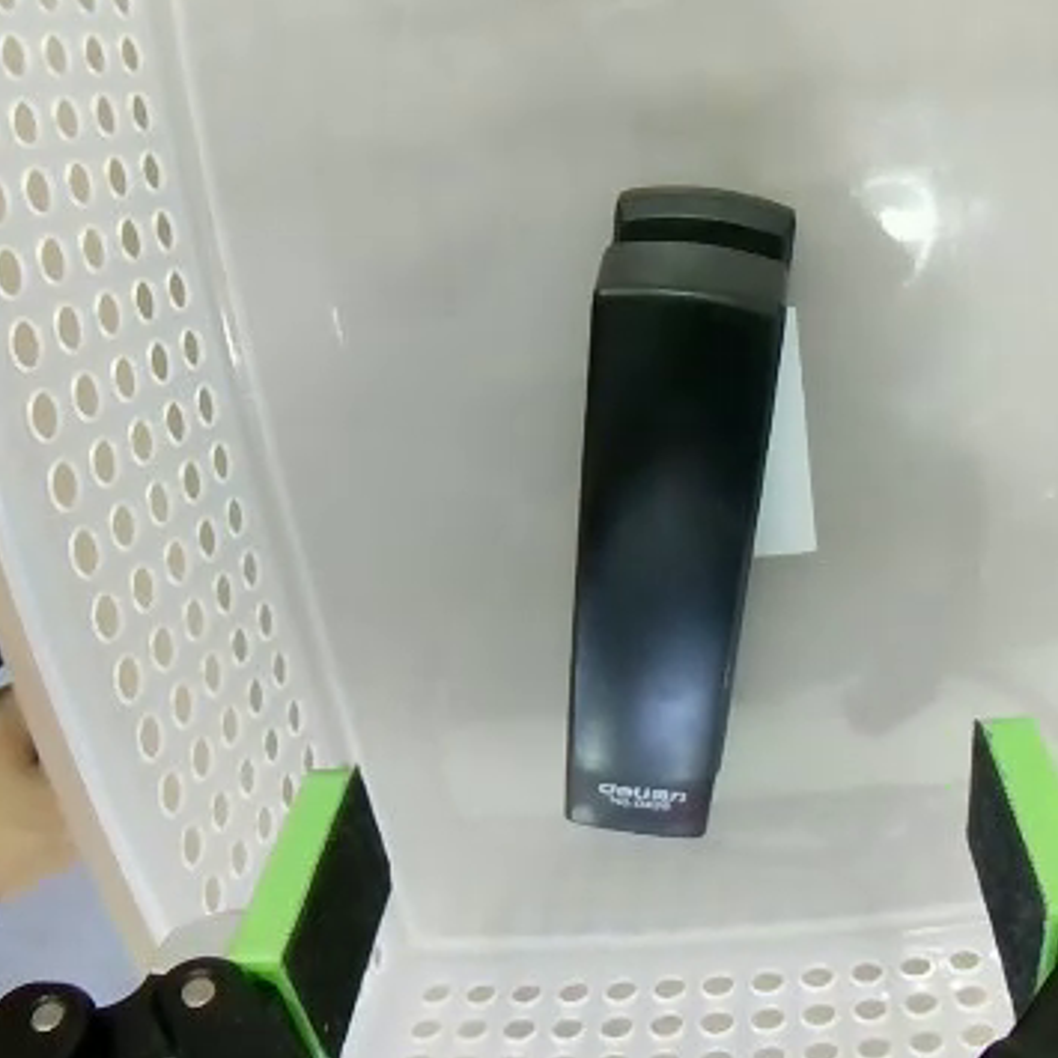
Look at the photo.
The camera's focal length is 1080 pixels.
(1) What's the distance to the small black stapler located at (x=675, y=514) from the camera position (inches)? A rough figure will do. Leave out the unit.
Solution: 7
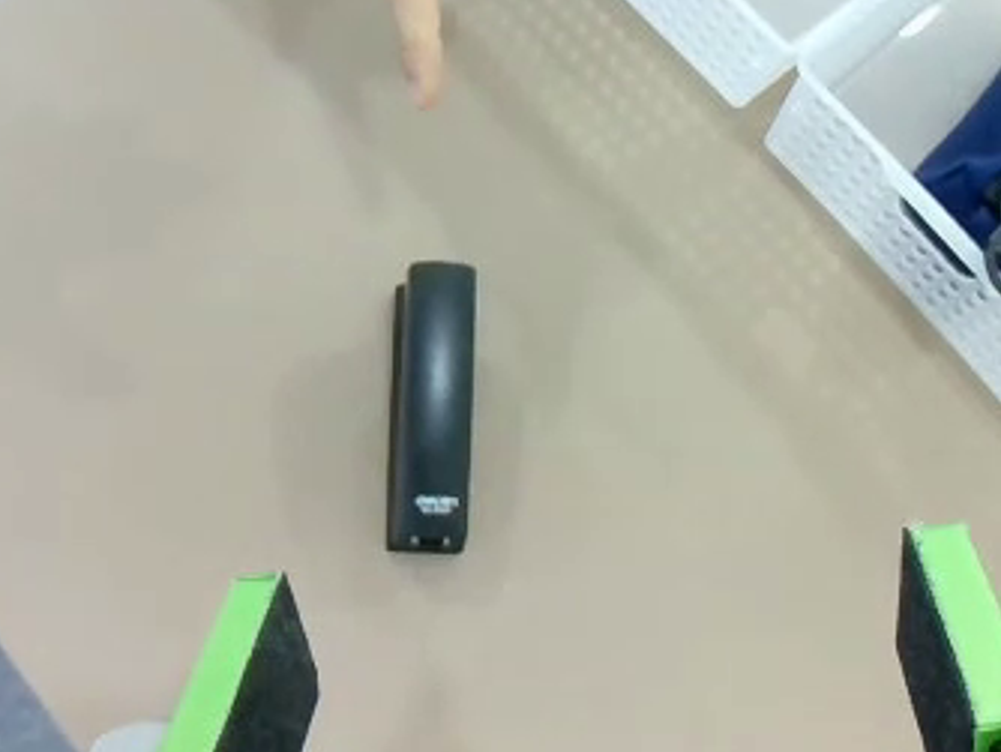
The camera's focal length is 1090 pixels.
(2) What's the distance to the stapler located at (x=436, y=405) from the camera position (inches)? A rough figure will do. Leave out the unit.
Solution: 17
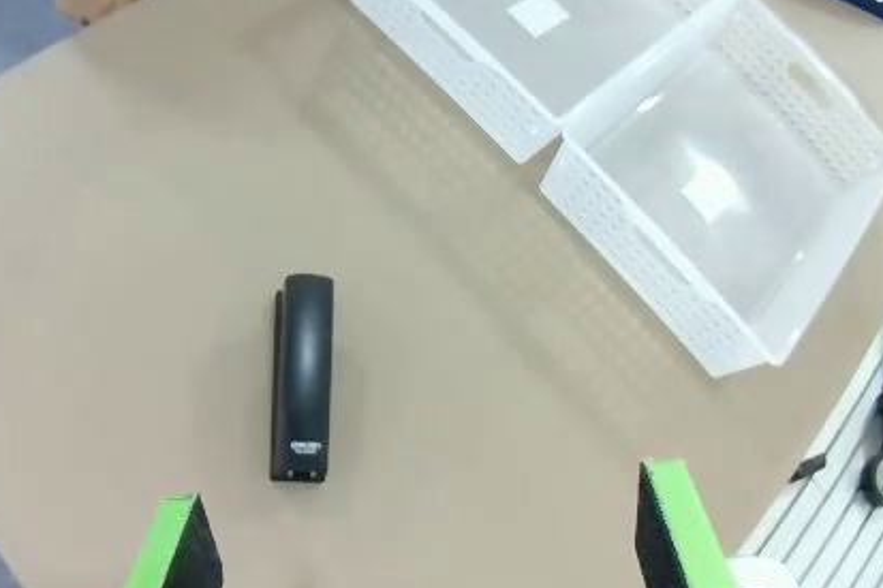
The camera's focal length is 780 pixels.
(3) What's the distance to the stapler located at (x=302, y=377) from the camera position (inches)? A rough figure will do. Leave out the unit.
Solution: 17
